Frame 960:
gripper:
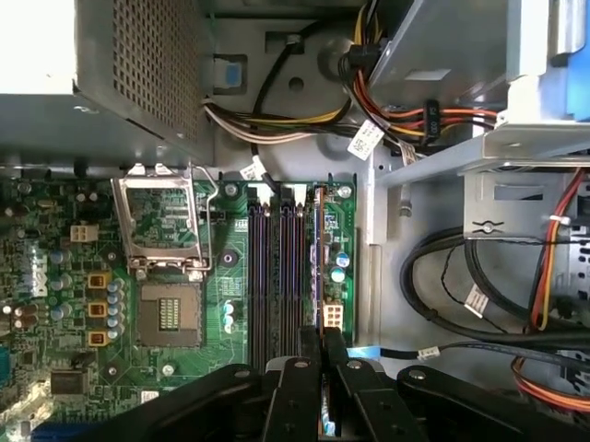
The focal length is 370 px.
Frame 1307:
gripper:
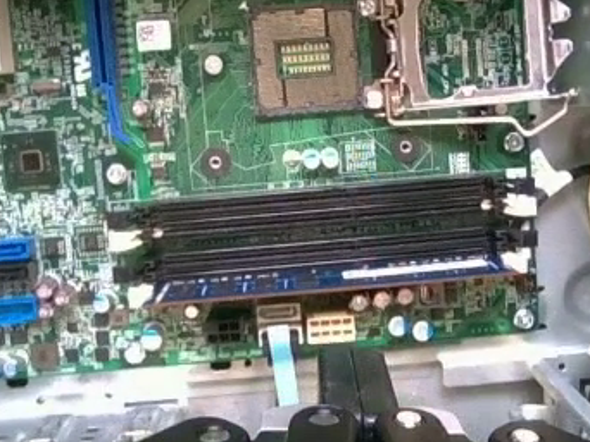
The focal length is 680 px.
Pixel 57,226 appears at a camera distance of 273 millimeters.
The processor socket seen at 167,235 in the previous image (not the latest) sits 233 millimeters from the camera.
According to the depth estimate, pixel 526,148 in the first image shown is 113 millimeters from the camera.
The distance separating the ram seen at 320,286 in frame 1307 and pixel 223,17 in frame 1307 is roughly 109 millimeters.
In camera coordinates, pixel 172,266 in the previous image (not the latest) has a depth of 231 millimeters.
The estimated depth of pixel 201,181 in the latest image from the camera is 270 millimeters.
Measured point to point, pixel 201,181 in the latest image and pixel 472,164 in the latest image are 108 millimeters apart.
